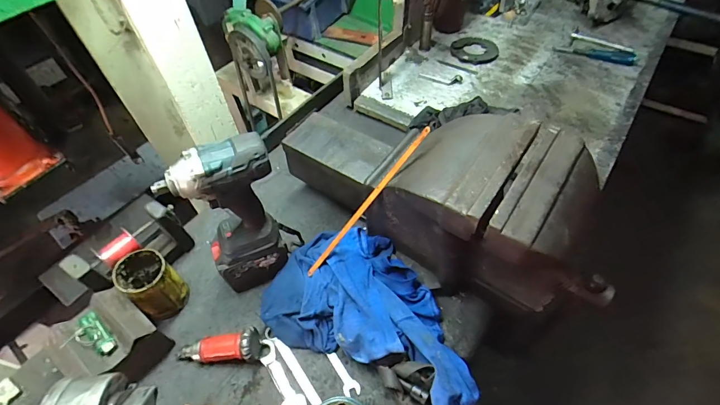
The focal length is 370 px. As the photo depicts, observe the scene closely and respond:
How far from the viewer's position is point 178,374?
599 mm

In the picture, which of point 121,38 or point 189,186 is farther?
point 121,38

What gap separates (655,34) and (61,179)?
2.899 meters

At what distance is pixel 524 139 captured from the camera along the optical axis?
49.4 centimetres

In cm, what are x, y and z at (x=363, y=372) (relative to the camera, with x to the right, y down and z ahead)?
(0.6, 26.6, 58.6)

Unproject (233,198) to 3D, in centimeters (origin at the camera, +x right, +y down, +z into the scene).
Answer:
(-18.4, -0.6, 54.5)

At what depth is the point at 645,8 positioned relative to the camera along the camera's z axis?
1199 mm

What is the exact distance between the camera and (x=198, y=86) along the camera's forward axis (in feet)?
2.578

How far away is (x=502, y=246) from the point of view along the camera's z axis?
43.0 cm

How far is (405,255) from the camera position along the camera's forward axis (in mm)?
657

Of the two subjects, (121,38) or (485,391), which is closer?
(121,38)

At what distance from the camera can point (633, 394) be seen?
4.783ft

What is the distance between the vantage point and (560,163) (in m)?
0.464

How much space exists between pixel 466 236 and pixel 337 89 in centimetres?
62.2

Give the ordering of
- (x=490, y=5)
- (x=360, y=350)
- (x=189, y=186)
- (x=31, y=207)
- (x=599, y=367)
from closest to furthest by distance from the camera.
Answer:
(x=189, y=186) < (x=360, y=350) < (x=490, y=5) < (x=599, y=367) < (x=31, y=207)

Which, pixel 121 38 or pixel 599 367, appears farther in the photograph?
pixel 599 367

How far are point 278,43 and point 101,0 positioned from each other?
1.318 ft

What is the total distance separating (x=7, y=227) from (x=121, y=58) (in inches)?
66.44

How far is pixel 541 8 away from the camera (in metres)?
1.204

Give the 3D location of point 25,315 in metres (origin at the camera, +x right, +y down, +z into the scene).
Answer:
(-0.909, 0.308, 1.020)

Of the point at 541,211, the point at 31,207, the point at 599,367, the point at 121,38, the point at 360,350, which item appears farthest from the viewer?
the point at 31,207

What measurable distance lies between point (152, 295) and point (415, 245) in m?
0.423

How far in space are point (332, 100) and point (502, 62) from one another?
0.481 meters
